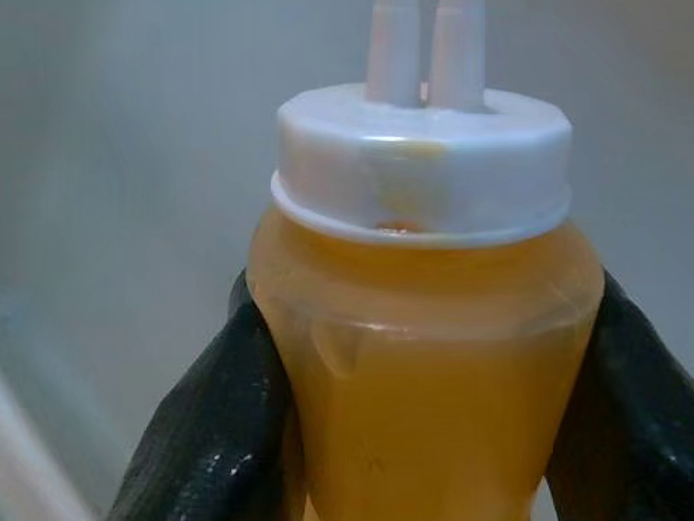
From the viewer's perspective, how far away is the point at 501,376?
0.060 meters

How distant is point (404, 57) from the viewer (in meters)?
0.065

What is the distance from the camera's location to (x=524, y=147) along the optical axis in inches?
2.47

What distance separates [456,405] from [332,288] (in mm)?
18

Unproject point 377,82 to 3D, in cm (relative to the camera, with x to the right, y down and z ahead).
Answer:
(0.4, -2.1, 6.5)

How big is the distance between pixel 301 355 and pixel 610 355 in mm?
34

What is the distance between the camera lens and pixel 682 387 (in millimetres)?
60

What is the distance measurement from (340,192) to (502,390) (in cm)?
2.8

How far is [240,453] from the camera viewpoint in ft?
0.192

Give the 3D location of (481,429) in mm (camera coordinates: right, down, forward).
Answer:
(15, 19, 63)

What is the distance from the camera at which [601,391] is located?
2.42 inches

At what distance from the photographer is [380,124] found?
0.192 ft

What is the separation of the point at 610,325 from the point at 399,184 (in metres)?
0.031

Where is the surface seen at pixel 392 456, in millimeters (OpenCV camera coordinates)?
(5, 22, 65)

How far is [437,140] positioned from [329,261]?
17mm

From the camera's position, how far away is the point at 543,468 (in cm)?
7.5

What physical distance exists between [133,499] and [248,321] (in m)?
0.021

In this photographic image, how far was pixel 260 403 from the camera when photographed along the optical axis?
61 mm
